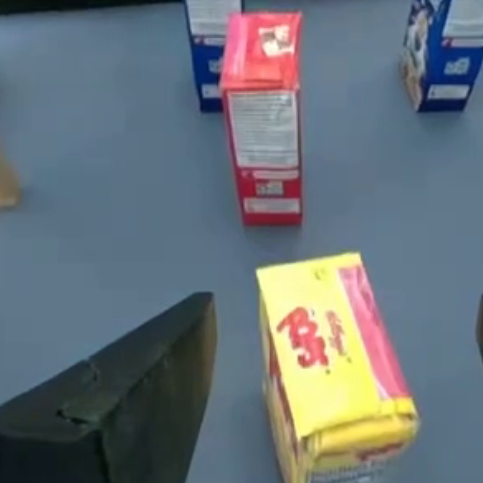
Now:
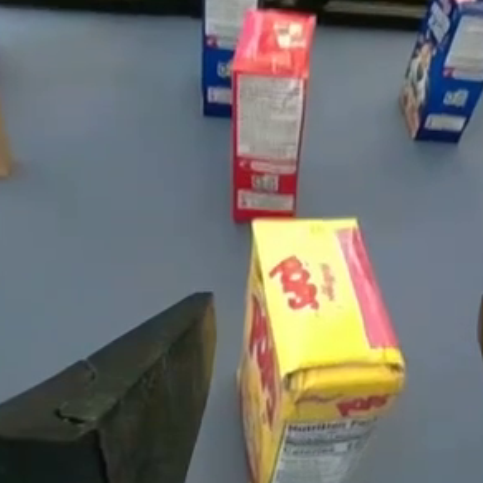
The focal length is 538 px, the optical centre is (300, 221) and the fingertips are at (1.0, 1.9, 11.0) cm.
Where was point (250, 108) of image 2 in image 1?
[245, 122]
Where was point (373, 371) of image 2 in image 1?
[385, 423]
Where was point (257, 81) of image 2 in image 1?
[247, 96]
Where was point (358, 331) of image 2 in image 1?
[368, 384]
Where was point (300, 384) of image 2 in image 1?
[317, 444]
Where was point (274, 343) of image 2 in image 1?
[289, 402]
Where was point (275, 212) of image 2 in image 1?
[282, 215]
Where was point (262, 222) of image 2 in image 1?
[266, 268]
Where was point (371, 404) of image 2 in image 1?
[388, 449]
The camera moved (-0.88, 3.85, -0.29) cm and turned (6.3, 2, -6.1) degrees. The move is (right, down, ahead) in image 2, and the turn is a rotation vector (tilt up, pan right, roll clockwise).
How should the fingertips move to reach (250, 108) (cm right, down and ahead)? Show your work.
Match in image 1: (245, 122)
Lens distortion: small
Corrected for the turn = (245, 122) rotated by (-6.3, -2, 6.1) degrees = (235, 176)
Shift in y = 176 - 108 = 68 px
Pixels from centre = 176 - 221 = -45 px
Depth = (focal length × move down - pixels from centre × move ahead) / shift = (538 × 3.85 - (-45) × (-0.29)) / 68 = (2071.3 - 13.05) / 68 = 2058.25 / 68 = 30.3 cm
Right of the camera = (x - centre x) × depth / focal length = (250 - 300) × 30.3 / 538 = -2.8 cm
Down from the camera = (y - centre y) × depth / focal length = (108 - 221) × 30.3 / 538 = -6.4 cm
From the fingertips = (right, down, depth) - fingertips = (-2.8, -6.4, 30.3) - (1.0, 1.9, 11.0) = (-3.8, -8.3, 19.3) cm
Between the fingers? no
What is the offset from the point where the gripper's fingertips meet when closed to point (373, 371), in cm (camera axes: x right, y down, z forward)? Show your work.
Match in image 1: (385, 423)
Lens distortion: small
Corrected for the turn = (385, 423) rotated by (-6.3, -2, 6.1) degrees = (344, 500)
Shift in y = 500 - 371 = 129 px
Pixels from centre = 500 - 221 = 279 px
Depth = (focal length × move down - pixels from centre × move ahead) / shift = (538 × 3.85 - 279 × (-0.29)) / 129 = (2071.3 - (-80.91)) / 129 = 2152.21 / 129 = 16.7 cm
Right of the camera = (x - centre x) × depth / focal length = (373 - 300) × 16.7 / 538 = 2.3 cm
Down from the camera = (y - centre y) × depth / focal length = (371 - 221) × 16.7 / 538 = 4.7 cm
From the fingertips = (right, down, depth) - fingertips = (2.3, 4.7, 16.7) - (1.0, 1.9, 11.0) = (1.3, 2.8, 5.7) cm
Between the fingers? no
